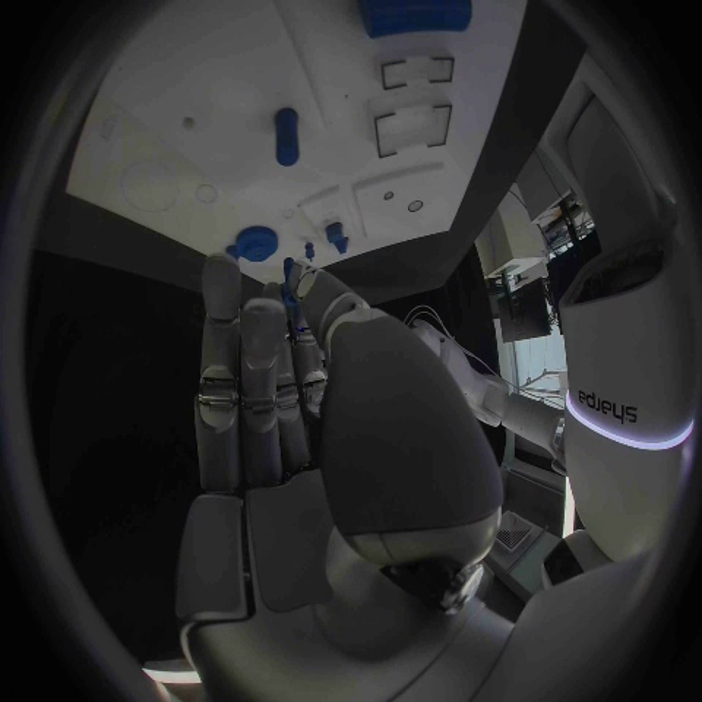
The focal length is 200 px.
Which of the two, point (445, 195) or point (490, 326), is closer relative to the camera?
point (445, 195)

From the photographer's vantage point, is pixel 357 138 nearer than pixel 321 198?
Yes

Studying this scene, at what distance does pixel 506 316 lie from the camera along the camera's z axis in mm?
1401

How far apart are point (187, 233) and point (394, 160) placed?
0.249 m

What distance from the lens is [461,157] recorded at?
16.3 centimetres

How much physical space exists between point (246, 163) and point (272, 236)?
0.109 m

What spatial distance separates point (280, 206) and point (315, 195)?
0.042 m

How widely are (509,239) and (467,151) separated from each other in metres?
1.506

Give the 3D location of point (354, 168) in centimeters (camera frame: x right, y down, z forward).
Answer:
(0.9, -15.2, 17.4)

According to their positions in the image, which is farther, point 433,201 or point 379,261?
point 379,261

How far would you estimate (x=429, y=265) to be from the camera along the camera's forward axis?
48.1 cm

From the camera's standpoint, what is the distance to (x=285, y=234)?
254 millimetres

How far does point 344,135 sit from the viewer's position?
135mm

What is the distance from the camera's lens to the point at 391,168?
0.180 metres

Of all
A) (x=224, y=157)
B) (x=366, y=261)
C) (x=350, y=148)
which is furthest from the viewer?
(x=366, y=261)

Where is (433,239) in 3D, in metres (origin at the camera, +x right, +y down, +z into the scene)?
(0.177, -0.178, 0.351)

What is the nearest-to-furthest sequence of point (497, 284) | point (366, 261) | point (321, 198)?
point (321, 198), point (366, 261), point (497, 284)

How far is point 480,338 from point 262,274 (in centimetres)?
150.6

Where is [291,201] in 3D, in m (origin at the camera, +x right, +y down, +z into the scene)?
(-0.061, -0.136, 0.197)

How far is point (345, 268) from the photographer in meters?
0.402

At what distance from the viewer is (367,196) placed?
0.214m

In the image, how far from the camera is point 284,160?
10.4 centimetres

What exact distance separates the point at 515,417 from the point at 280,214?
0.665 metres
